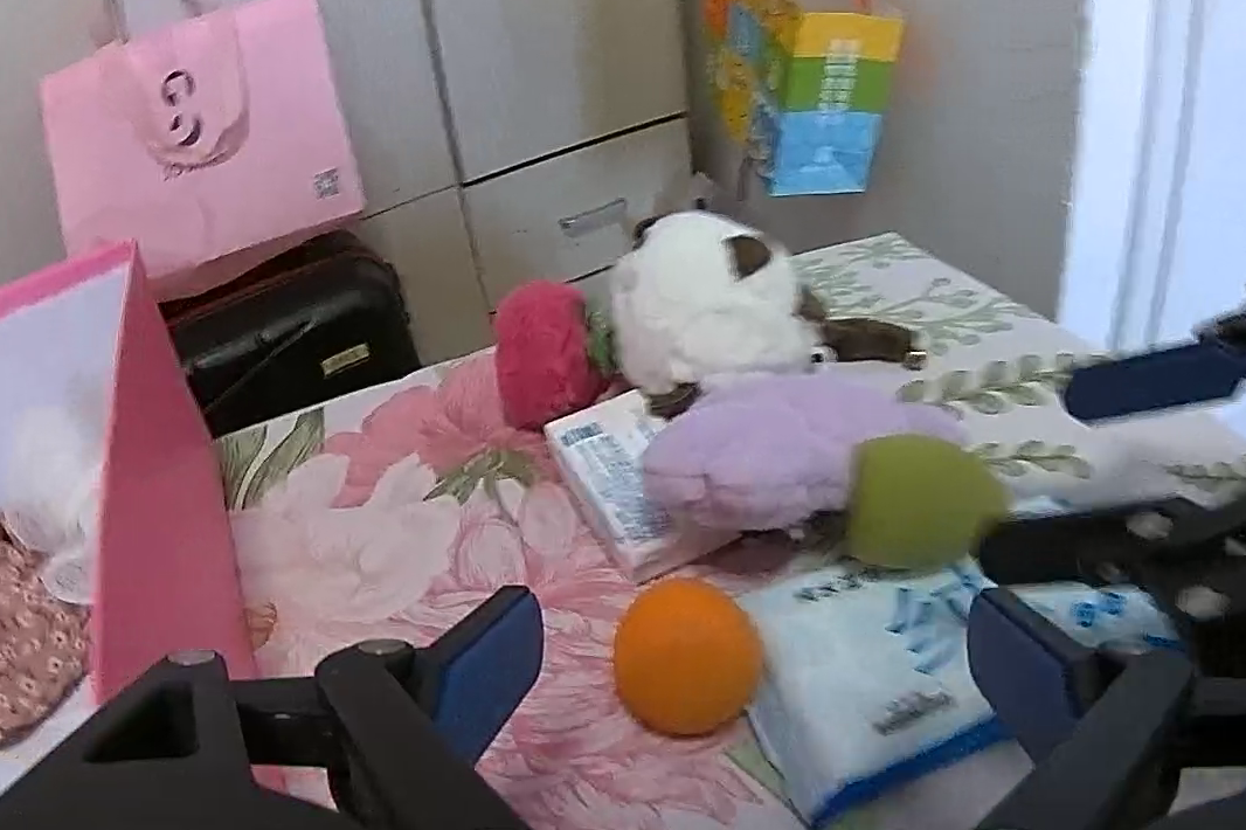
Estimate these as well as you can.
From the image, the width of the orange soft ball is estimated at 0.039 m.
The red fuzzy plush appears at a camera distance of 0.330 m.
Taking depth into account, the red fuzzy plush seen at (545, 369) and the pink box seen at (19, 344) are 0.229 m apart.
Looking through the camera, the orange soft ball is about 0.219 m away.
